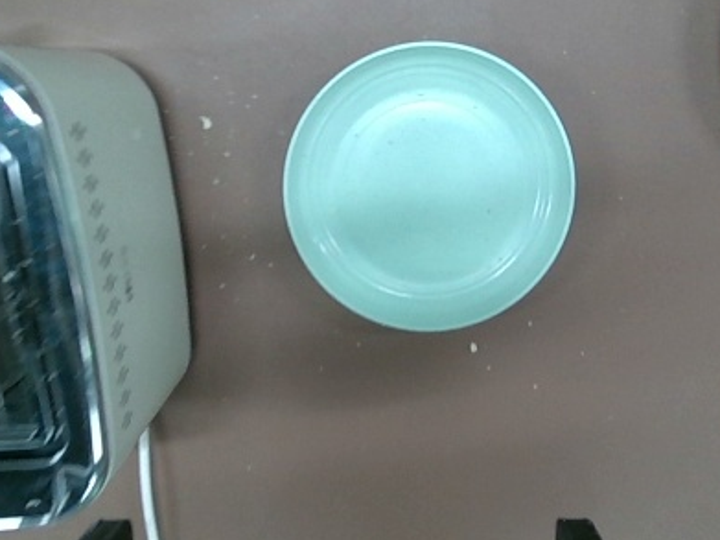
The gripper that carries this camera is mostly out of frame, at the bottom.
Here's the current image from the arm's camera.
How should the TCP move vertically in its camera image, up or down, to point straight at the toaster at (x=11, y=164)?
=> Up
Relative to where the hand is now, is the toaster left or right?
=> Left
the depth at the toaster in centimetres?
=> 32.6 cm
